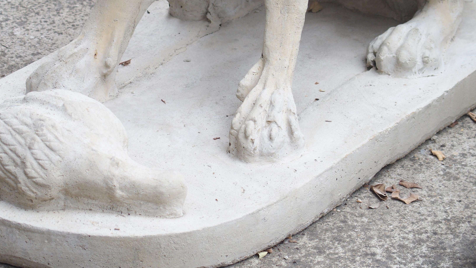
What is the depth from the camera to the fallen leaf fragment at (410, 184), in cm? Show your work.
Edges: (399, 182), (421, 188)
Physical size across the view ≈ 7.7 cm
Apparent size = √((421 - 399)² + (188 - 182)²) = 23 px
Focal length ≈ 730 px
Depth = focal length × physical size / apparent size = 730 × 7.7 / 23 = 244.4 cm
